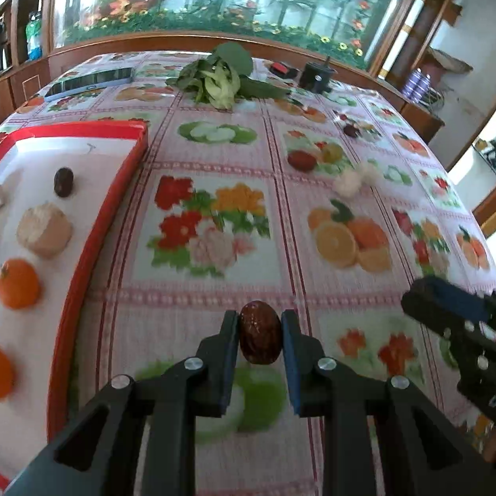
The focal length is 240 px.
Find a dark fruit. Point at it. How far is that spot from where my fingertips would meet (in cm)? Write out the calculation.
Where the fingertips would meet: at (258, 317), depth ≈ 13.1 cm
Dark fruit: at (258, 321), depth ≈ 10.9 cm
Ahead = object depth - fingertip depth = 10.9 - 13.1 = -2.2 cm
Right of the fingertips ≈ 0.0 cm
Down from the fingertips ≈ -0.4 cm
Distance = √(ahead² + right² + down²) = √((-2.2)² + 0.0² + (-0.4)²) = 2.2 cm
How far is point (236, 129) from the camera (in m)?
0.25
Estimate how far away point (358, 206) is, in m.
0.23
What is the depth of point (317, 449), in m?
0.11
